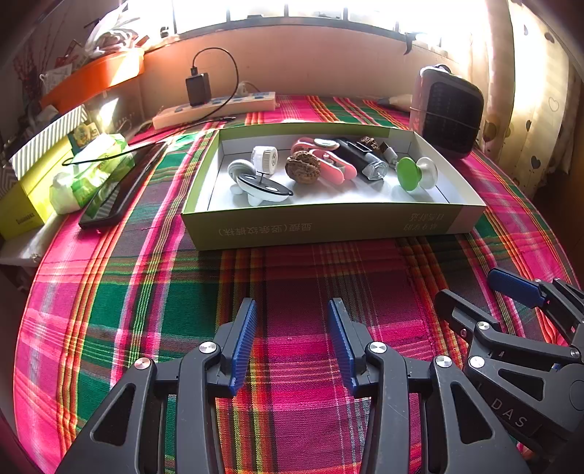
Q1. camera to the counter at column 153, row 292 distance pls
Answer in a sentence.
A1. Its depth is about 5.2 inches.

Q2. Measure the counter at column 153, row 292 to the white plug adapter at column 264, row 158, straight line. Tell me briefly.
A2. Roughly 5.6 inches.

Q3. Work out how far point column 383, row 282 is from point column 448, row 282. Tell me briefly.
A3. approx 2.2 inches

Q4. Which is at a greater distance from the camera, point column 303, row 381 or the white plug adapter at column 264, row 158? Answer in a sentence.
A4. The white plug adapter at column 264, row 158 is more distant.

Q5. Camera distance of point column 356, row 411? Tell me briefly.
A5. Depth: 3.5 inches.

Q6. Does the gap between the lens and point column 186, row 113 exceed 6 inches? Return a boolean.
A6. true

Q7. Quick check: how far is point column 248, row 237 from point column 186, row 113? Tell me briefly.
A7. Roughly 14.3 inches in a straight line.

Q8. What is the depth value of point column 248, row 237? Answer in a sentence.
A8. It's roughly 5.7 inches from the lens.

